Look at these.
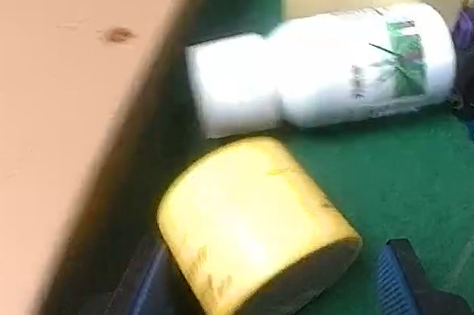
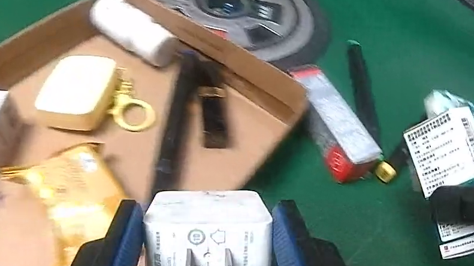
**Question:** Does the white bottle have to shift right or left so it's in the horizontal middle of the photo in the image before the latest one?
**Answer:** left

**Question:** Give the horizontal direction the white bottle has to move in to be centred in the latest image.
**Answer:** right

